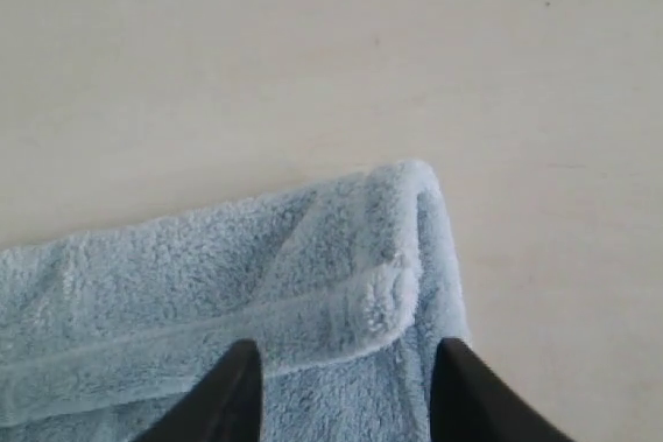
Approach-axis distance from fingertips to the towel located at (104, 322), please. Answer in a sentence.

The forward distance from the fingertips along the gripper's axis to the towel is 73 mm.

Should the hand be moved left or right to match up with the towel? Answer in a sentence.

The towel is positioned to the gripper's left.

